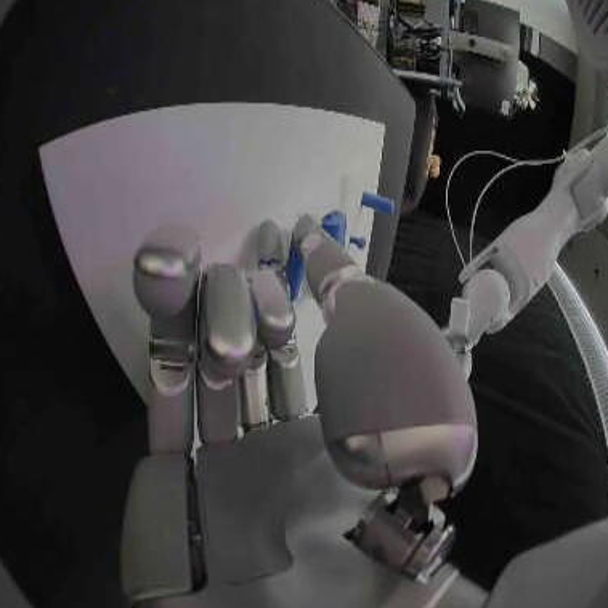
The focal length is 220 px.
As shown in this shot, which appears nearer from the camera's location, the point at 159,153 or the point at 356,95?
the point at 159,153

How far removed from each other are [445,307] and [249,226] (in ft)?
5.164

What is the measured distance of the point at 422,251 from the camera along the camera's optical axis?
1859 millimetres

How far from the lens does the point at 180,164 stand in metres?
0.081

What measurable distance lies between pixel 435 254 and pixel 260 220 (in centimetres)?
214.0

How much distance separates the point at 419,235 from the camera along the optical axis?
6.830ft

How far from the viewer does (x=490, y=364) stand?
0.957 meters

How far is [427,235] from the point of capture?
2091 millimetres

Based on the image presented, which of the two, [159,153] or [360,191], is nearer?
[159,153]

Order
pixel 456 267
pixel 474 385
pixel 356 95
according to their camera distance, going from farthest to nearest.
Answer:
pixel 456 267 → pixel 474 385 → pixel 356 95

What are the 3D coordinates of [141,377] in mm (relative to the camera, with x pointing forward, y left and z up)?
(95, 87, -33)

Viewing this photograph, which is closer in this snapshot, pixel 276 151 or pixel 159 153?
pixel 159 153

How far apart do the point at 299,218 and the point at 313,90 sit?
0.084 meters

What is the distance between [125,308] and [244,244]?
74 mm

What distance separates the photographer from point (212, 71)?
7.4 centimetres

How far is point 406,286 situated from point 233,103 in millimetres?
1599

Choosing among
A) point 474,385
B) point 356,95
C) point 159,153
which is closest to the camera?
point 159,153

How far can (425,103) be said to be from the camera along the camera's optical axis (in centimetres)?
99.7

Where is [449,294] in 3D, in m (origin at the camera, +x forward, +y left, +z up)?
(1.413, -1.102, 0.050)

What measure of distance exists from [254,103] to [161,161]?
0.060 metres

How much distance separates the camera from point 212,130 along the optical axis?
87 millimetres

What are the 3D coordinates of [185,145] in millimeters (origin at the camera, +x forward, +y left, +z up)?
(79, 54, 57)

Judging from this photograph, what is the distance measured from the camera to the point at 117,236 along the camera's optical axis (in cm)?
6.8
